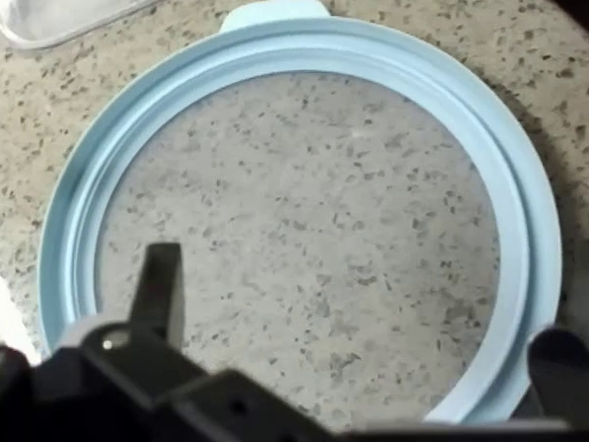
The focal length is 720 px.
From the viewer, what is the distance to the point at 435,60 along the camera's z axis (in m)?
0.278

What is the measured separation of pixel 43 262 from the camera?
0.272 metres

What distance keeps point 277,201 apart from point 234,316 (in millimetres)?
47

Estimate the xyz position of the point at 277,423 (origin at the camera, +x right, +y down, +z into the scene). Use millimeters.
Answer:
(-2, 25, 89)

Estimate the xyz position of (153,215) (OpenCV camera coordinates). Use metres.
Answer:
(-0.057, -0.002, 0.286)

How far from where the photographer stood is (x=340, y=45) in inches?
11.37

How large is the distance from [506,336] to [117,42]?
204 millimetres

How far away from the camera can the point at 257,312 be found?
0.267 m

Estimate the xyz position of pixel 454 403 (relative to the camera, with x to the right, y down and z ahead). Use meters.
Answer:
(0.052, 0.060, 0.244)

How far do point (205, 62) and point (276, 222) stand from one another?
3.01 inches

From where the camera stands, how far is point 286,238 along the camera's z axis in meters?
0.275

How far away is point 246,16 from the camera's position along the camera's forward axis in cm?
29.7

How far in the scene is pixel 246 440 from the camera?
0.086 meters

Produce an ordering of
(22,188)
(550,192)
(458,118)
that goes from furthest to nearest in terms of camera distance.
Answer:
(22,188)
(458,118)
(550,192)

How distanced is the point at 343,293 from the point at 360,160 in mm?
53

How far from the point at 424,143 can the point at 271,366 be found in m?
0.102

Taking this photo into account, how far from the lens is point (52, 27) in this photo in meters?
0.323

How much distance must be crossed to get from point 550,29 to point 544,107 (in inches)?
1.37

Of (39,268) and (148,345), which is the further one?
(39,268)

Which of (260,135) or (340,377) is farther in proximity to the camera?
(260,135)

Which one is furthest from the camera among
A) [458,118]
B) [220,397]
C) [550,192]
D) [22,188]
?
[22,188]

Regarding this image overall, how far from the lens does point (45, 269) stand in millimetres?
272

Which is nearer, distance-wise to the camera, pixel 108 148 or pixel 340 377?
pixel 340 377
